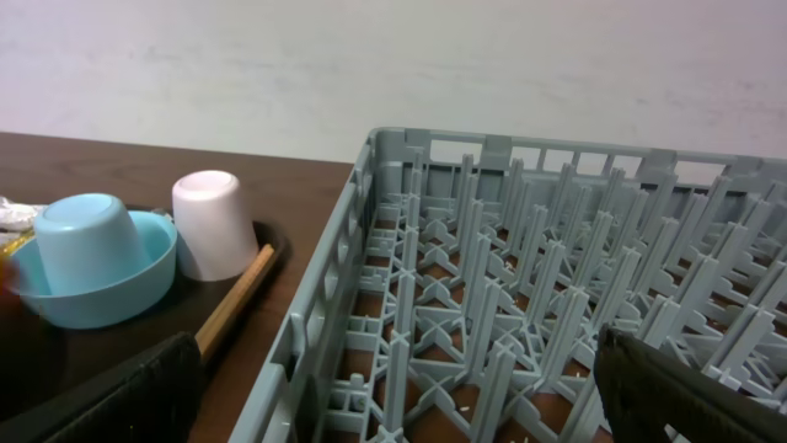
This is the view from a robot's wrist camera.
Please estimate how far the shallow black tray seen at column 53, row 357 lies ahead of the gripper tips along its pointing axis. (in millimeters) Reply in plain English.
In the gripper's forward direction, the gap from the tips to the shallow black tray seen at column 53, row 357 measures 143 mm.
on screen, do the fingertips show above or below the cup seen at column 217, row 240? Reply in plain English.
The fingertips appear below the cup seen at column 217, row 240 in the image.
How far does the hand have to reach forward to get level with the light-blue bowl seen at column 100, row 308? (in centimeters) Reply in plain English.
The approach depth from the fingertips to the light-blue bowl seen at column 100, row 308 is about 16.3 cm.
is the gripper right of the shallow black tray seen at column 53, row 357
yes
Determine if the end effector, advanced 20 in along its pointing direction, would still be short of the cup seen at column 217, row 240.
no
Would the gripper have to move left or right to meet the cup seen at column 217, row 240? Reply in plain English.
The lateral correction needed for the cup seen at column 217, row 240 is to the left.
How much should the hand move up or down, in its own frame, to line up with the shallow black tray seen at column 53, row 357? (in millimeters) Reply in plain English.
The gripper's vertical error to the shallow black tray seen at column 53, row 357, expressed in its own frame, is 137 mm down.
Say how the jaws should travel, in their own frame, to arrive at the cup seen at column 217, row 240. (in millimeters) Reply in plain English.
The hand-frame displacement from the fingertips to the cup seen at column 217, row 240 is 151 mm left, 88 mm down and 233 mm forward.
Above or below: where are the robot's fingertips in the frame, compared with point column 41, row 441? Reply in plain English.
The robot's fingertips appear above point column 41, row 441 in the frame.
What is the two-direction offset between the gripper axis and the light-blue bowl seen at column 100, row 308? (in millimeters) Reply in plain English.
The in-plane displacement from the gripper axis to the light-blue bowl seen at column 100, row 308 amounts to 213 mm left and 108 mm down.
